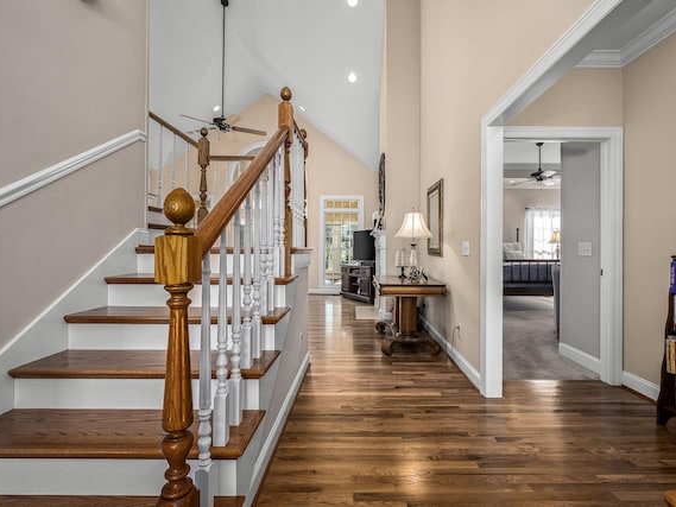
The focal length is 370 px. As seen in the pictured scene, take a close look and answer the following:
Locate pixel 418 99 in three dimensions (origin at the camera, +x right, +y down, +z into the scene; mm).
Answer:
(1135, -2155, 5103)

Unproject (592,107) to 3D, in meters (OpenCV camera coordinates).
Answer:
(2.02, -1.16, 2.84)

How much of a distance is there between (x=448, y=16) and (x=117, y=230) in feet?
11.4

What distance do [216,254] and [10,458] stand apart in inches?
53.7

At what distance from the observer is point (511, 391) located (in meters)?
2.68

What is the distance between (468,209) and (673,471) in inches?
78.8

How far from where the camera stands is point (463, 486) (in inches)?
63.7

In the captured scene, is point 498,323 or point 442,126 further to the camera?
point 442,126

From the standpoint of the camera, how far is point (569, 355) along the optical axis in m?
3.46

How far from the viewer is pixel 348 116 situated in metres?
7.46

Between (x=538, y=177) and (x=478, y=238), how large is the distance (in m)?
5.36

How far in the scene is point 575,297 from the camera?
3.38 metres

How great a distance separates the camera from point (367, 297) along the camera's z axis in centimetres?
724

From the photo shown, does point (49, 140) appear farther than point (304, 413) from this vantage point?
No

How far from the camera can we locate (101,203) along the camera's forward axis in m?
2.18

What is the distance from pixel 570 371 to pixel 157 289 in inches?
130

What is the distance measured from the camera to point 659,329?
2451 mm

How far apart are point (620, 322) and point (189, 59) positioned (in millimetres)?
6918

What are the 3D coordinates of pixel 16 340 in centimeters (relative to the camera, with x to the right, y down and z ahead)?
(-133, 36, 158)

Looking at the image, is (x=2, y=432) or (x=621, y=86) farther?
(x=621, y=86)

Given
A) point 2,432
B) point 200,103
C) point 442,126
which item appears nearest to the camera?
point 2,432

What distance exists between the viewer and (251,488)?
1.47 metres

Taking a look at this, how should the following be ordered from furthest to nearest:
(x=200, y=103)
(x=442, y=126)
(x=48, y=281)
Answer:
(x=200, y=103) > (x=442, y=126) > (x=48, y=281)
